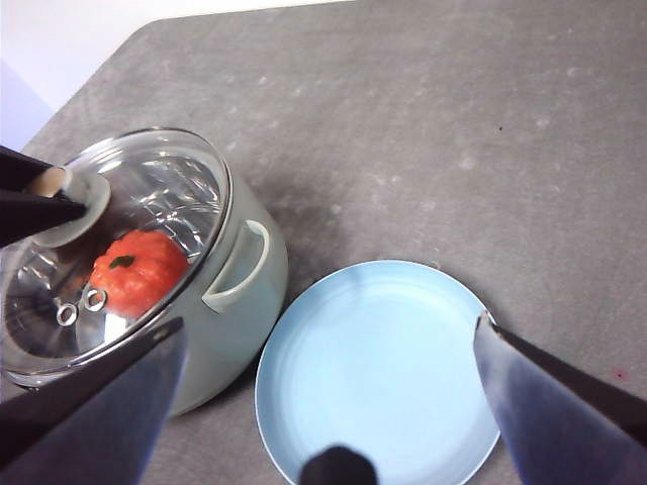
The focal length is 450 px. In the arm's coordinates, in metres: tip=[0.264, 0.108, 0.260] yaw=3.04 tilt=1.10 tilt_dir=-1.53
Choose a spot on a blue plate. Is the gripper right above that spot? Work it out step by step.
Blue plate: at (374, 365)
Going straight down, the gripper lands: below the picture
Gap right in the picture ≈ -0.025 m
Gap up in the picture ≈ 0.102 m
Picture right, in the arm's axes = (cos(yaw), sin(yaw)) = (cos(3.04), sin(3.04)) = (-0.995, 0.101)
Picture up, in the arm's axes = (-sin(yaw), cos(yaw)) = (-0.101, -0.995)
Move = gap right · picture right + gap up · picture up = -0.025 · (-0.995, 0.101) + 0.102 · (-0.101, -0.995) = (0.015, -0.104) m
Target = tip + move = (0.264, 0.108) + (0.015, -0.104) = (0.279, 0.004) m
Distance to move = √(0.015² + (-0.104)²) = 0.105 m
Lined up (within 0.02 m)? 0.105 ≥ 0.02, so no
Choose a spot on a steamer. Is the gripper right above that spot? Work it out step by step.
Steamer: at (227, 323)
Going straight down, the gripper lands: below the picture
Gap right in the picture ≈ -0.124 m
Gap up in the picture ≈ 0.111 m
Picture right, in the arm's axes = (cos(yaw), sin(yaw)) = (cos(3.04), sin(3.04)) = (-0.995, 0.101)
Picture up, in the arm's axes = (-sin(yaw), cos(yaw)) = (-0.101, -0.995)
Move = gap right · picture right + gap up · picture up = -0.124 · (-0.995, 0.101) + 0.111 · (-0.101, -0.995) = (0.112, -0.123) m
Target = tip + move = (0.264, 0.108) + (0.112, -0.123) = (0.376, -0.015) m
Distance to move = √(0.112² + (-0.123)²) = 0.166 m
Lined up (within 0.02 m)? 0.166 ≥ 0.02, so no
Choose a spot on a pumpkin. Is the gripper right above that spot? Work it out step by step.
Pumpkin: at (136, 271)
Going straight down, the gripper lands: below the picture
Gap right in the picture ≈ -0.202 m
Gap up in the picture ≈ 0.158 m
Picture right, in the arm's axes = (cos(yaw), sin(yaw)) = (cos(3.04), sin(3.04)) = (-0.995, 0.101)
Picture up, in the arm's axes = (-sin(yaw), cos(yaw)) = (-0.101, -0.995)
Move = gap right · picture right + gap up · picture up = -0.202 · (-0.995, 0.101) + 0.158 · (-0.101, -0.995) = (0.185, -0.178) m
Target = tip + move = (0.264, 0.108) + (0.185, -0.178) = (0.449, -0.070) m
Distance to move = √(0.185² + (-0.178)²) = 0.257 m
Lined up (within 0.02 m)? 0.257 ≥ 0.02, so no
